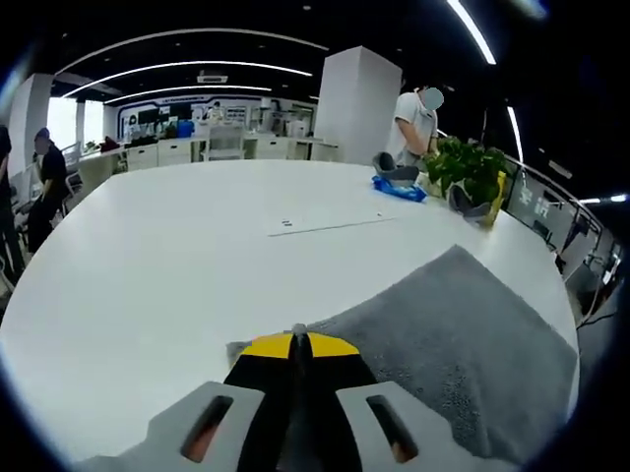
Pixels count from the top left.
The photo places the standing person @ (414,123) at a depth of one hundred twenty-four centimetres.
In this image, the depth of the white table @ (197,257) is roughly twenty-two centimetres.
The camera sees the surface at (240,261) at a depth of twenty-two centimetres.
